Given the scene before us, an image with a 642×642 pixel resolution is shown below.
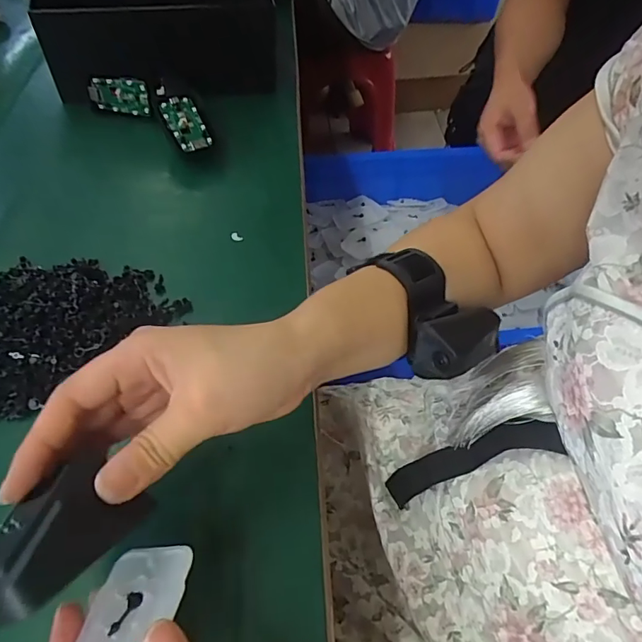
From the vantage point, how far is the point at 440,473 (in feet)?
1.052

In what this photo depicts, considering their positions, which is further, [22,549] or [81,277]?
[81,277]

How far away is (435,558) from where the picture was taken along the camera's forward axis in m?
0.325

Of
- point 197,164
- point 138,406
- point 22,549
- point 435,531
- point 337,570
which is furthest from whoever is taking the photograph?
point 197,164

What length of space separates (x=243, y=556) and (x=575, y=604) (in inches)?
6.77

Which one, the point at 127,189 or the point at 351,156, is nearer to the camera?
the point at 127,189

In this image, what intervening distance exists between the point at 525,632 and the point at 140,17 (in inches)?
22.09

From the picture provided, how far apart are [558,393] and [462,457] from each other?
93 millimetres

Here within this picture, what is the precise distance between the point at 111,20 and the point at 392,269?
371mm

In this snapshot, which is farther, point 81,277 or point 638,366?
point 81,277

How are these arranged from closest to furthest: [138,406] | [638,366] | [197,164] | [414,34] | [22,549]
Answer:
1. [22,549]
2. [638,366]
3. [138,406]
4. [197,164]
5. [414,34]

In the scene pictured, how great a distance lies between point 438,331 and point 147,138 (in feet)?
1.161

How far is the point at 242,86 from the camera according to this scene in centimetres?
51.8

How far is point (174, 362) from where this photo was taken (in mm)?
215

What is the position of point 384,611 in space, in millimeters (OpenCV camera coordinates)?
(45, 205, 336)

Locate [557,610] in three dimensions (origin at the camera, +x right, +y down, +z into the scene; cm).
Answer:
(12.3, 15.1, 24.7)

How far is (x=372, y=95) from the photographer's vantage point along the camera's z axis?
144.1 cm

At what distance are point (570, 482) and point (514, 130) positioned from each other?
524 mm

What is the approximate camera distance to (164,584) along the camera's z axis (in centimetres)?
20.1

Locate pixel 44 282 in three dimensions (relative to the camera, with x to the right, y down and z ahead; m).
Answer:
(-0.194, -0.027, 0.334)

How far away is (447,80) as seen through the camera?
1.646 meters

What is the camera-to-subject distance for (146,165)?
1.465ft

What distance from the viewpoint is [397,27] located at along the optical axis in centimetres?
109.4
